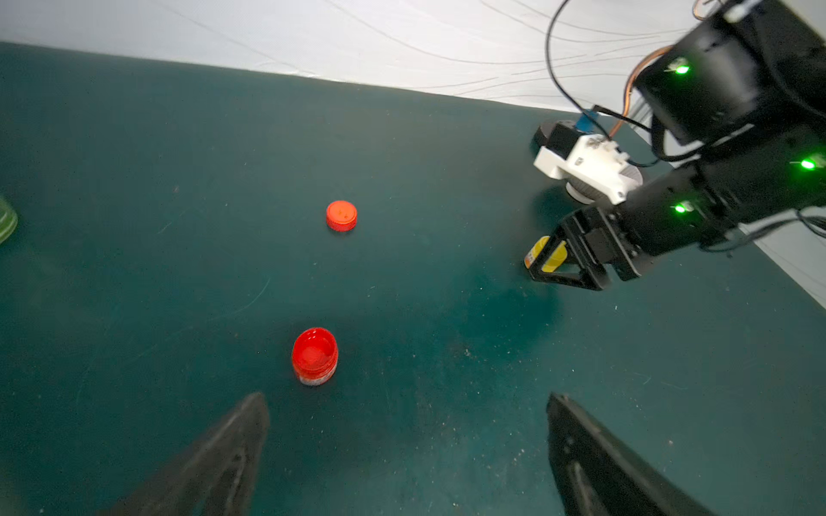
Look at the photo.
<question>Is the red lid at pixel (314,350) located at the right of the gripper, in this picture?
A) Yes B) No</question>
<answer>B)</answer>
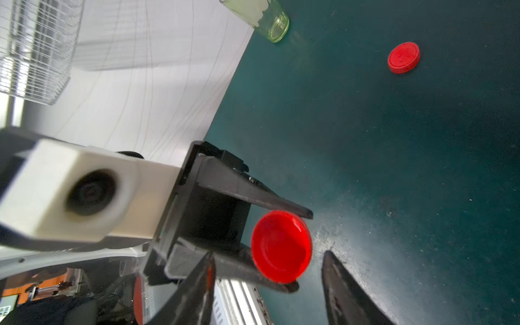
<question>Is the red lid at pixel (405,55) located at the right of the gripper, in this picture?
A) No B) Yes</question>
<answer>B)</answer>
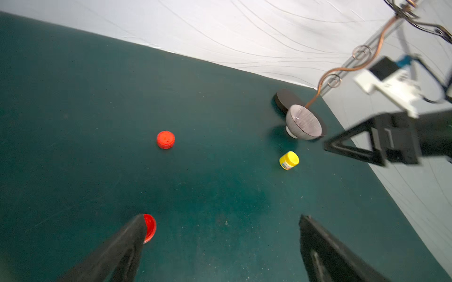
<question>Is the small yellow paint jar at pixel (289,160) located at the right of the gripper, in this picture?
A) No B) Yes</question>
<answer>B)</answer>
